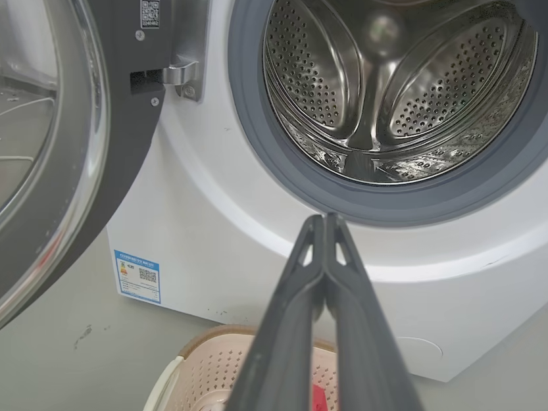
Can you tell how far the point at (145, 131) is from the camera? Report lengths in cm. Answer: 31.5
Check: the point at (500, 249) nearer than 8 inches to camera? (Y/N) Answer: N
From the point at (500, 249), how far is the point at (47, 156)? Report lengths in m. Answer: 0.457
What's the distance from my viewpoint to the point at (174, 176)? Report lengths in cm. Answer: 40.8
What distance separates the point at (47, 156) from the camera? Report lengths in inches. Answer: 9.2
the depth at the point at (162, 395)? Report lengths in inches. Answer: 14.4
